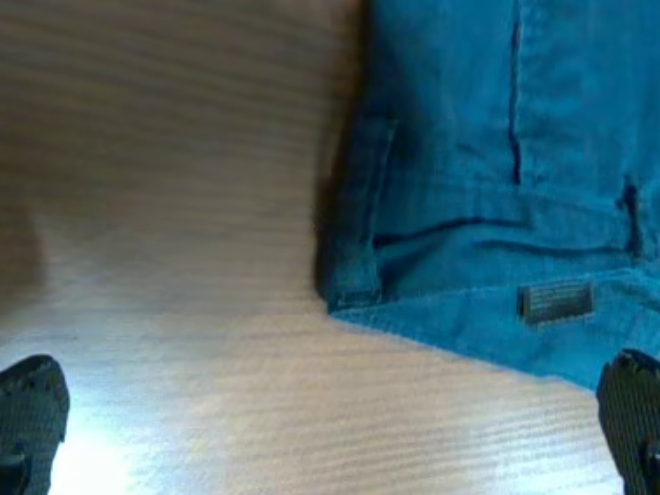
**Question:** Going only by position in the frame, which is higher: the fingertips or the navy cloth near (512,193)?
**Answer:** The navy cloth near (512,193)

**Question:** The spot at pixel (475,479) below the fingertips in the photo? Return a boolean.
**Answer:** True

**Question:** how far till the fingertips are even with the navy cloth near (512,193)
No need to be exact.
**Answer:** 4 inches

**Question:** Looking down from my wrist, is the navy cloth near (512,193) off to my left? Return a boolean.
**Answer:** False

